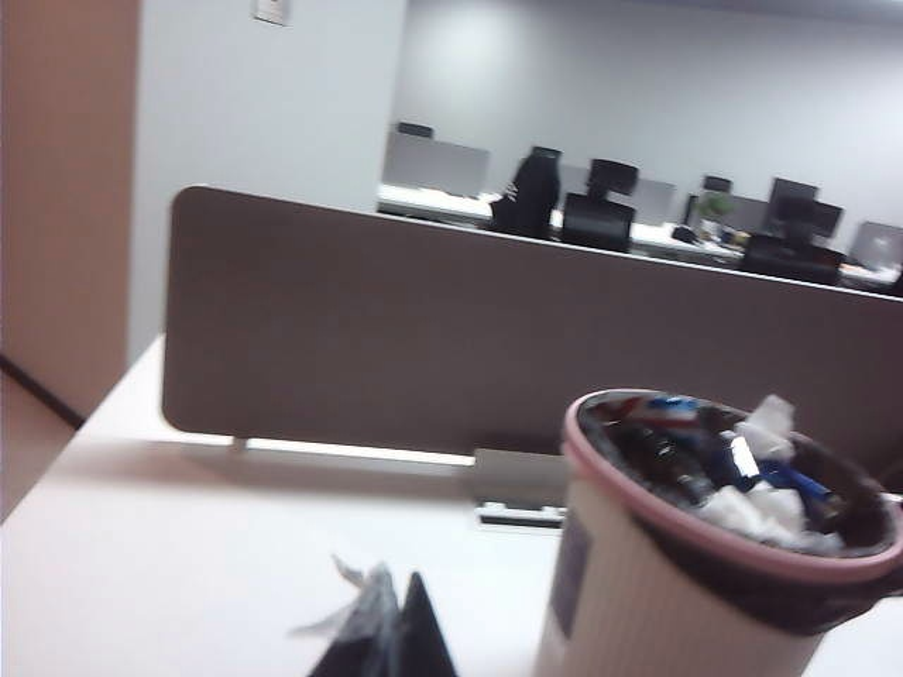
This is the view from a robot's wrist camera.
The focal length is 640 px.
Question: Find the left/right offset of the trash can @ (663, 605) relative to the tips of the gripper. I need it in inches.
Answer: 5.7 inches right

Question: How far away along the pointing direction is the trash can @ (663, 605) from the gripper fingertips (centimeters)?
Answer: approximately 23.4 centimeters

